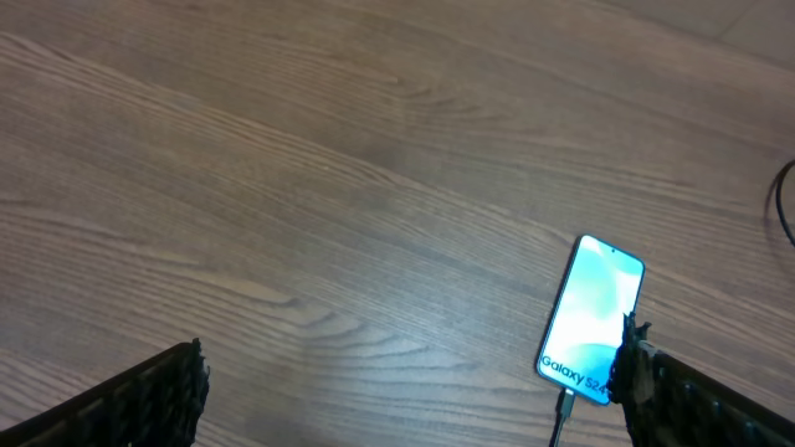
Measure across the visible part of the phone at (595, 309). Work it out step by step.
True span ≈ 15.3 cm
Edges: (570, 389), (616, 248)
Span in pixels = √((616 − 570)² + (389 − 248)²) = 148 px
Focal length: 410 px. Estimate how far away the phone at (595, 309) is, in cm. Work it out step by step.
Depth = focal length × true span / span in pixels = 410 × 15.3 / 148 = 42.4 cm
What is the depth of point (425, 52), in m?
0.501
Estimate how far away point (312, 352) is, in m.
0.363
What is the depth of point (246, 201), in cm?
40.4
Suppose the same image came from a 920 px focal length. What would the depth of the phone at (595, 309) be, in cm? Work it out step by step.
Depth = focal length × true span / span in pixels = 920 × 15.3 / 148 = 95.1 cm
